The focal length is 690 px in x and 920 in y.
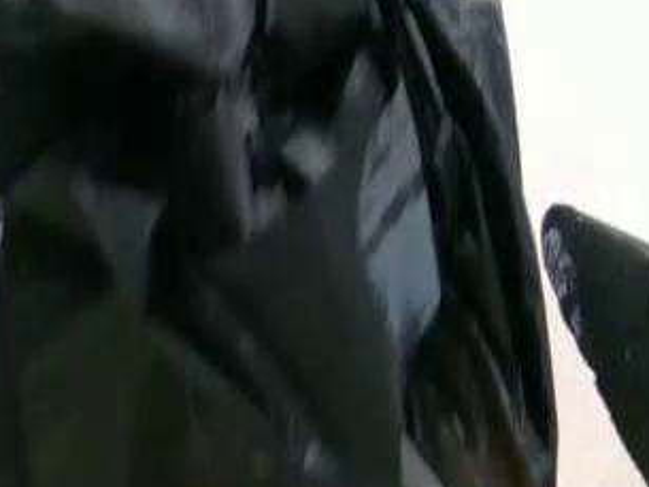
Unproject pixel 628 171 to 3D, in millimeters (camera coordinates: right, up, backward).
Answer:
(272, 49, -671)

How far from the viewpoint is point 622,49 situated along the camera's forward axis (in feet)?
2.029

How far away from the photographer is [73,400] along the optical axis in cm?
28.0

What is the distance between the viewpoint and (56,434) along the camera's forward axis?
0.282 metres

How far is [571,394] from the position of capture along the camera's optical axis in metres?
0.689

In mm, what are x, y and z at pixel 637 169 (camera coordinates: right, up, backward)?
(283, 52, -680)

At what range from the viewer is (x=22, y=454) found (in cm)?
27.9

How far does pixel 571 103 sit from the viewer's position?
0.586 m

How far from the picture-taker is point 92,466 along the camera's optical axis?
295mm

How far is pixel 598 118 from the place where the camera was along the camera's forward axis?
61.7 cm
